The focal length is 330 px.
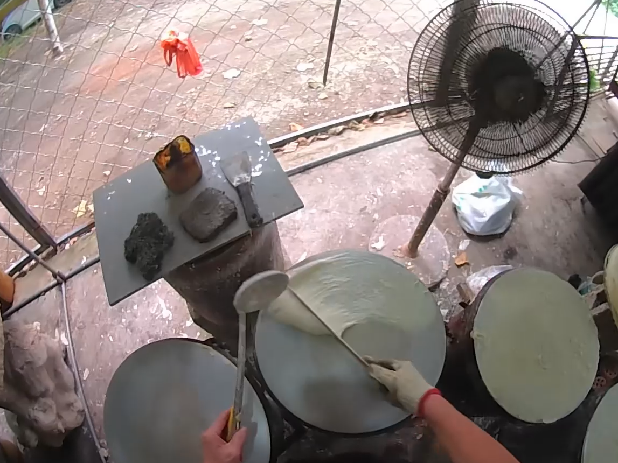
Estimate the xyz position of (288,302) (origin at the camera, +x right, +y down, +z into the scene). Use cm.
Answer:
(-4.2, 13.8, 63.7)

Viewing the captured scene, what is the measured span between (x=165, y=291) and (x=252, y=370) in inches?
41.77

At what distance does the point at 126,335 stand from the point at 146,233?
1118 mm

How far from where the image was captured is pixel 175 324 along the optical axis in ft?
4.806

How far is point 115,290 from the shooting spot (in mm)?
606

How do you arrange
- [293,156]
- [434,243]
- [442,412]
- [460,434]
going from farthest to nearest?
1. [293,156]
2. [434,243]
3. [442,412]
4. [460,434]

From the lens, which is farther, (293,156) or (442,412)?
(293,156)

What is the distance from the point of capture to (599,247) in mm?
1789

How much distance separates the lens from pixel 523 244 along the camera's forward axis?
1.683 m

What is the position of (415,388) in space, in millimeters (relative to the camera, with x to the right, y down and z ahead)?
(166, 258, 477)

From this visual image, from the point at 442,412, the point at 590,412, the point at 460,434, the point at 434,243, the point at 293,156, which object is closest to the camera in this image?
the point at 460,434

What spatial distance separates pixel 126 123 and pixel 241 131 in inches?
90.71

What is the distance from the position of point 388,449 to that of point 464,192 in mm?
1416

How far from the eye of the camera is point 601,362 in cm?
95.1

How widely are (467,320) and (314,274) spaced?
36.7 cm

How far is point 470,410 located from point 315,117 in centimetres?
208.2

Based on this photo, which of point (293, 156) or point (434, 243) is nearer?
point (434, 243)

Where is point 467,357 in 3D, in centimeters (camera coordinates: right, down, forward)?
(33.9, 28.0, 62.8)

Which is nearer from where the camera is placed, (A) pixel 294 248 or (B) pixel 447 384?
(B) pixel 447 384

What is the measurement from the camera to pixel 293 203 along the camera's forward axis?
27.57 inches

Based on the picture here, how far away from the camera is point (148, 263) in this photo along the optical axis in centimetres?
61.2

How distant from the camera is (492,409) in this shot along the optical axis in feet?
1.961

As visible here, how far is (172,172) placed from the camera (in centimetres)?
65.4
